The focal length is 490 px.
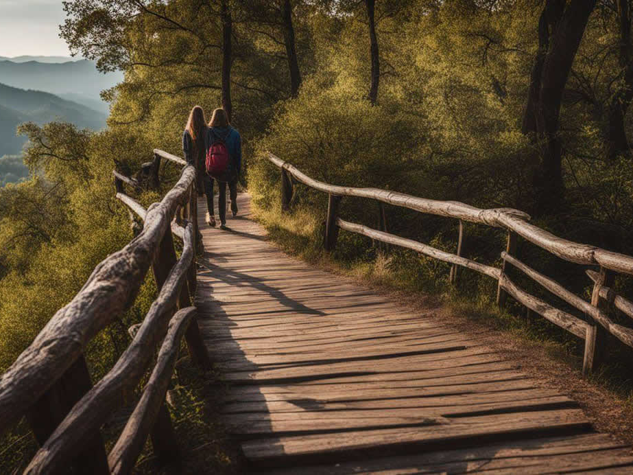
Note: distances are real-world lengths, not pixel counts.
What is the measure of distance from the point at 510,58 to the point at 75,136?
23.7 meters

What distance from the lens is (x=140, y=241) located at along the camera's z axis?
9.08ft

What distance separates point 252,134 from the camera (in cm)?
2251

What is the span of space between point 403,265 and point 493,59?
1723cm

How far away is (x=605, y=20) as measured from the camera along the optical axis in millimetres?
17616

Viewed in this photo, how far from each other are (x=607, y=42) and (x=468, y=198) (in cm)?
1152

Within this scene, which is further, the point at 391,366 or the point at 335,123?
the point at 335,123

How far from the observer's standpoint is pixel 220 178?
29.6 feet

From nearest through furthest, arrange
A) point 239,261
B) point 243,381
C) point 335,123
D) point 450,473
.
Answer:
1. point 450,473
2. point 243,381
3. point 239,261
4. point 335,123

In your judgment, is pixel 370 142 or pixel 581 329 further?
pixel 370 142

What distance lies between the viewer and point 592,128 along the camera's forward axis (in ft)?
50.8

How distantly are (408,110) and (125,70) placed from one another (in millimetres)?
13882

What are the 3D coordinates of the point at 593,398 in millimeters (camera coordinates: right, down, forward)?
(1973, 1145, 3521)

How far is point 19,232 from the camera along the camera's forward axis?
32.1 meters

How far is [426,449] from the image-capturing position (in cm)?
286

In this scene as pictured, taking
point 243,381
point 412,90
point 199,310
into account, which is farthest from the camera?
point 412,90

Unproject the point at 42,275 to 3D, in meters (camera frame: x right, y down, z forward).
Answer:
(-4.55, 0.63, 8.22)

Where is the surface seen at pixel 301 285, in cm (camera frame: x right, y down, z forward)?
(-20, 64, 653)

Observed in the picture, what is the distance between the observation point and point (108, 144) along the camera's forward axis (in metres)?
20.8

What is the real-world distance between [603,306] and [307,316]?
272cm

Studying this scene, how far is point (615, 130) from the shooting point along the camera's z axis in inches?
584

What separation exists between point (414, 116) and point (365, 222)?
7.04 m

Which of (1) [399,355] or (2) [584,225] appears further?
(2) [584,225]
